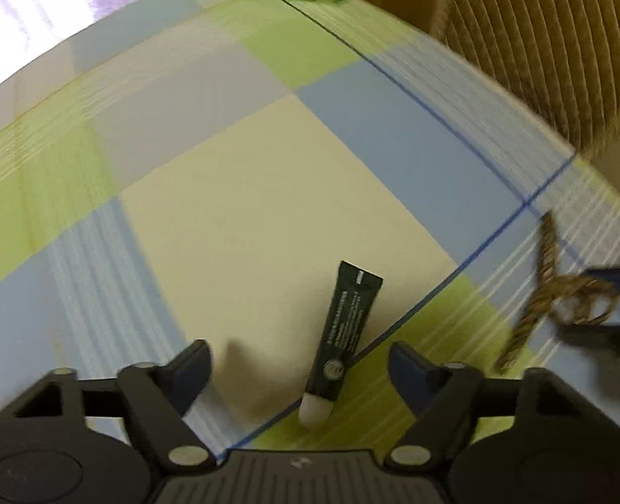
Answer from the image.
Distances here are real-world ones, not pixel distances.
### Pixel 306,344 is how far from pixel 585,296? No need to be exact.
16 cm

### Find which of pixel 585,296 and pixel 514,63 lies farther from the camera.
I think pixel 514,63.

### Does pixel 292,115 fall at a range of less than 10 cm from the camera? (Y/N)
N.

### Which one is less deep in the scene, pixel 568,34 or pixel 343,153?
Pretty sure it's pixel 343,153.

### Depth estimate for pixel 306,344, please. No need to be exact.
It's roughly 19 cm from the lens.

